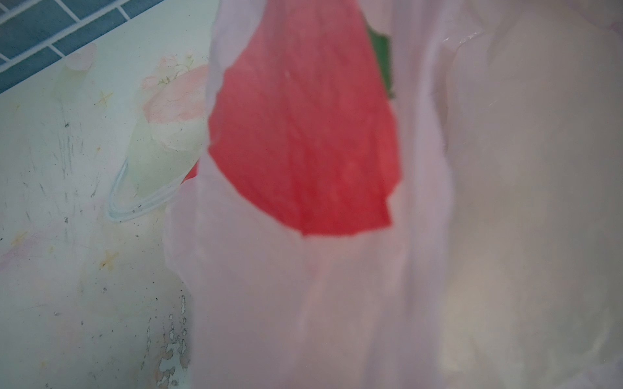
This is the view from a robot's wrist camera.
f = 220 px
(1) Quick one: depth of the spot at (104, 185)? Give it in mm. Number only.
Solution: 262
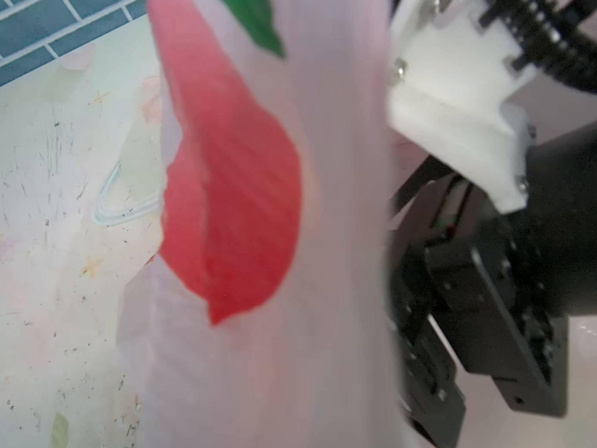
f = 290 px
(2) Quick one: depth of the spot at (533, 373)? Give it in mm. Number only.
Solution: 87
